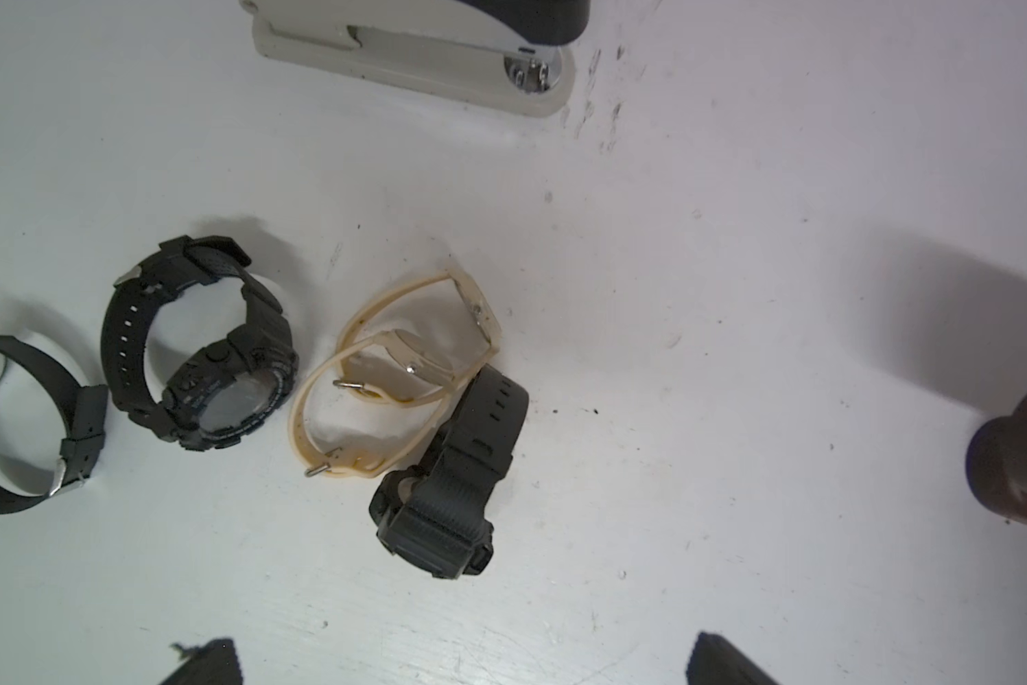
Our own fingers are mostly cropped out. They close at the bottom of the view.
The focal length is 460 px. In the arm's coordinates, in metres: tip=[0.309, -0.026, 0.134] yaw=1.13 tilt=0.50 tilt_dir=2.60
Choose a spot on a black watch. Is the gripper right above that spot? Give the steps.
Black watch: at (234, 381)
Going straight down, the gripper lands at: (457, 556)
Gap right in the image ≈ -0.085 m
Gap up in the image ≈ 0.061 m
Image right, in the arm's axes = (cos(yaw), sin(yaw)) = (cos(1.13), sin(1.13)) = (0.427, 0.904)
Image up, in the arm's axes = (-sin(yaw), cos(yaw)) = (-0.904, 0.427)
Move = gap right * image right + gap up * image up = -0.085 * (0.427, 0.904) + 0.061 * (-0.904, 0.427) = (-0.091, -0.051) m
Goal = tip + move = (0.309, -0.026) + (-0.091, -0.051) = (0.218, -0.077) m
Distance to move = sqrt((-0.091)^2 + (-0.051)^2) = 0.104 m
Lined up (within 0.02 m)? 0.104 >= 0.02, so no
